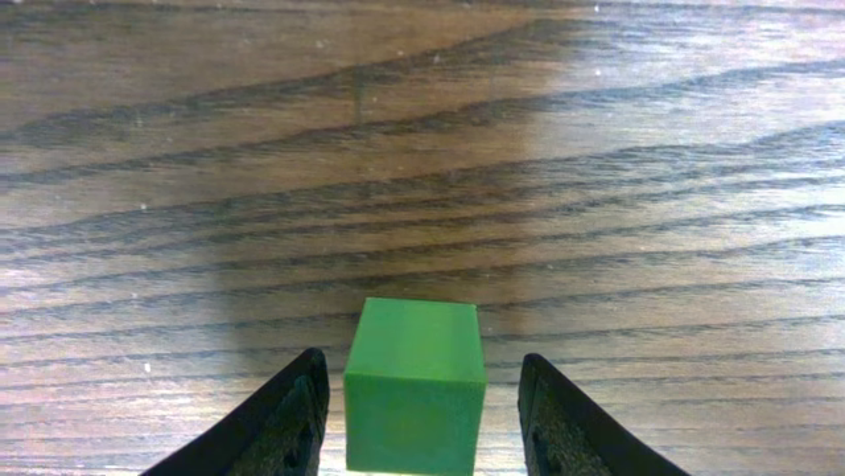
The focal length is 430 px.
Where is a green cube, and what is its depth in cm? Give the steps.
Pixel: (415, 377)
Opposite edges: (344, 383), (484, 389)
Span in pixels = sqrt((484 - 344)^2 + (389 - 383)^2) = 140 px
True span: about 2.5 cm
Depth = focal length * true span / span in pixels = 430 * 2.5 / 140 = 7.7 cm
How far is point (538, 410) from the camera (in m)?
0.081
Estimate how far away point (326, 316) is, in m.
0.104
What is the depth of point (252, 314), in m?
0.104
